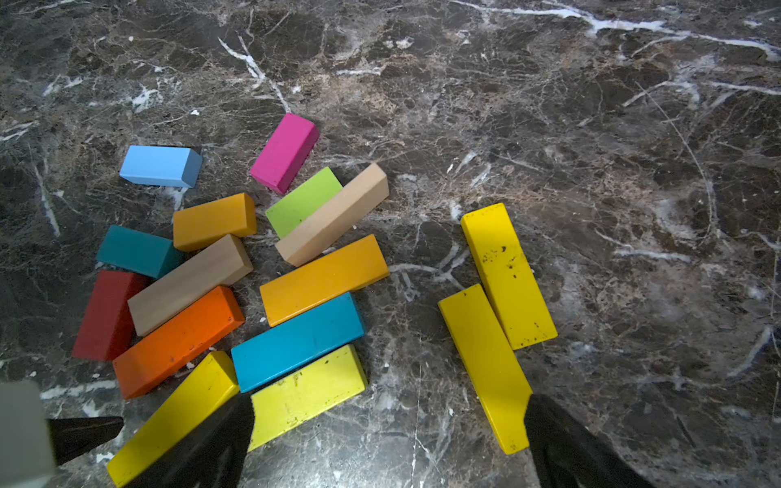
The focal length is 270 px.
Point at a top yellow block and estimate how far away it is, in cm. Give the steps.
Position in the image: (516, 299)
Edges: (484, 286), (530, 267)
Span in the image = sqrt((530 - 484)^2 + (286 - 267)^2) = 50 px
Real span ≈ 3.3 cm
Distance = focal length * real span / span in the image = 270 * 3.3 / 50 = 17.8 cm
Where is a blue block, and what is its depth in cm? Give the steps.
Position in the image: (302, 339)
Edges: (236, 372), (357, 312)
Span in the image = sqrt((357 - 236)^2 + (372 - 312)^2) = 135 px
Real span ≈ 9.0 cm
Distance = focal length * real span / span in the image = 270 * 9.0 / 135 = 18.0 cm
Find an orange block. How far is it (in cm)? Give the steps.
Position in the image: (212, 317)
Edges: (163, 324), (189, 360)
Span in the image = sqrt((189 - 163)^2 + (360 - 324)^2) = 44 px
Real span ≈ 3.3 cm
Distance = focal length * real span / span in the image = 270 * 3.3 / 44 = 20.2 cm
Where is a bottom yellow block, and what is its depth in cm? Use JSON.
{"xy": [210, 385], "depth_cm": 18.5}
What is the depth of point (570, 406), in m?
0.174
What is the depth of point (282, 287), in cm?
19.9
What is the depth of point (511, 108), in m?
0.232
